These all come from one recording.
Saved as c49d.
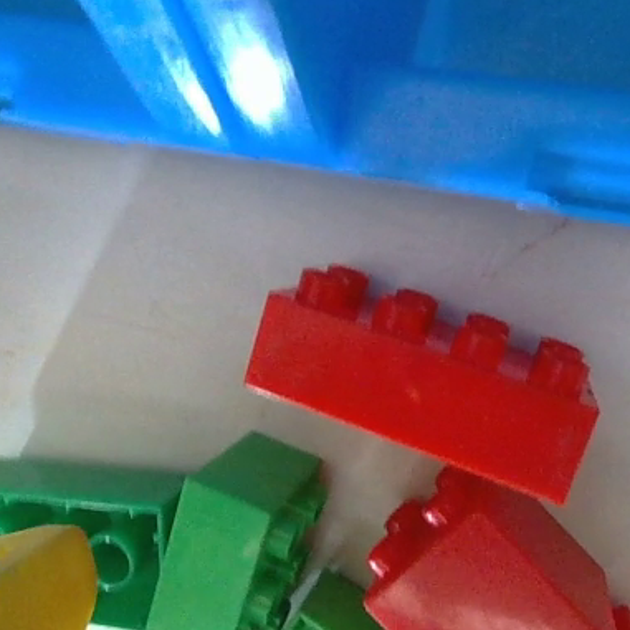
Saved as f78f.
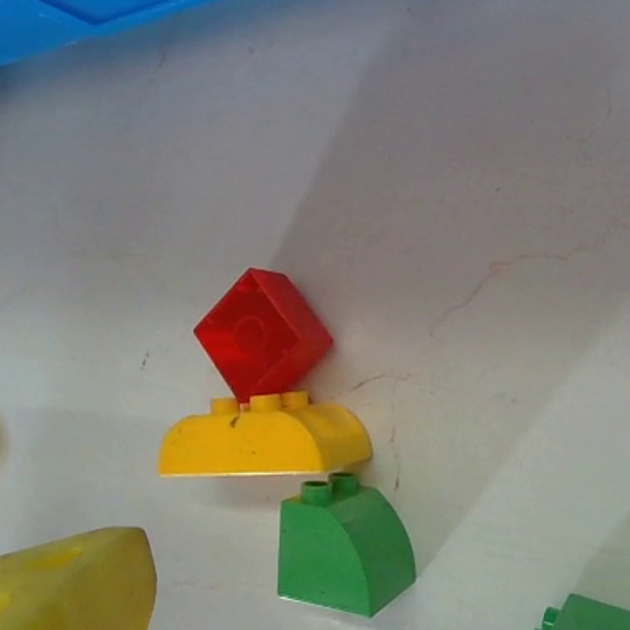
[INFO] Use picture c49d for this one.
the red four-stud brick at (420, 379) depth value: 117 millimeters.
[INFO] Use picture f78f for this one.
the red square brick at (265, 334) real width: 37 millimeters.
